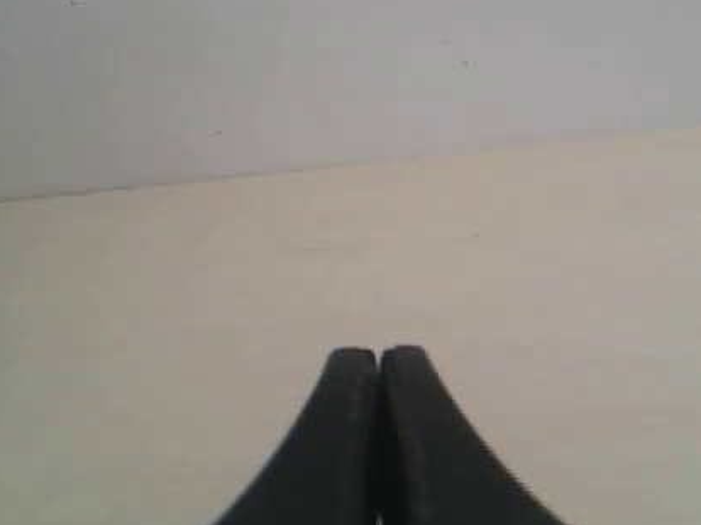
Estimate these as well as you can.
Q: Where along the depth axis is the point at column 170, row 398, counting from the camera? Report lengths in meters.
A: Estimated at 0.471 m.
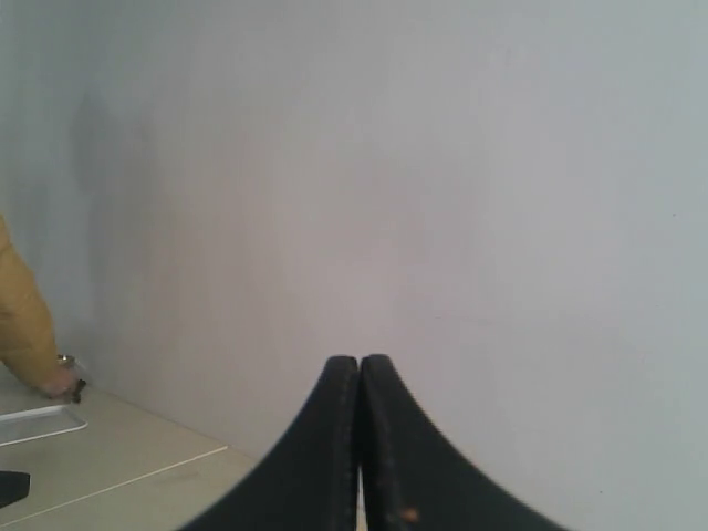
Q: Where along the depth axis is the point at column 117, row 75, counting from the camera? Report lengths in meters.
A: Estimated at 1.323 m.
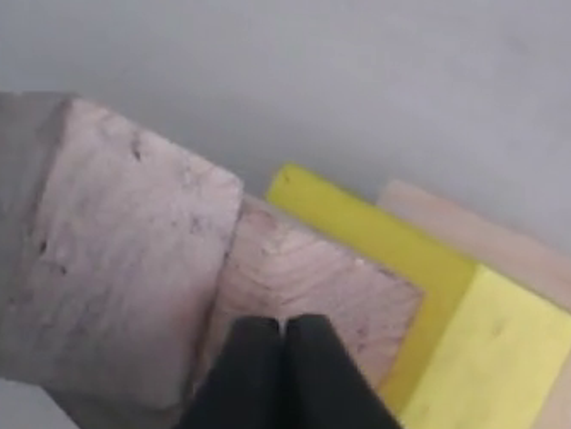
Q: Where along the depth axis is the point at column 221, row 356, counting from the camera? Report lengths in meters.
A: Estimated at 0.103 m.
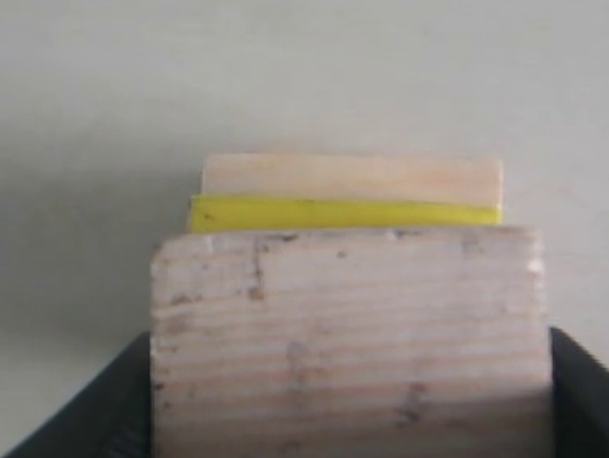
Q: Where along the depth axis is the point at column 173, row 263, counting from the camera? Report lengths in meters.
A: Estimated at 0.100 m.
